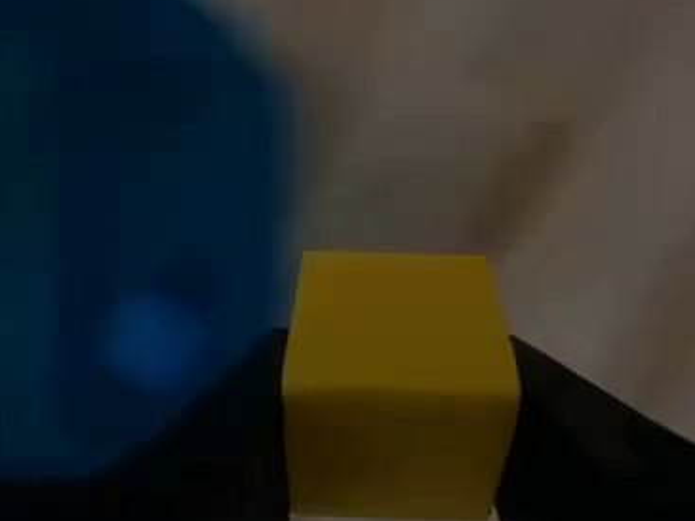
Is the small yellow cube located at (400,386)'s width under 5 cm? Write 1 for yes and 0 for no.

1

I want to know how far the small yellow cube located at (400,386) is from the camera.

8 cm

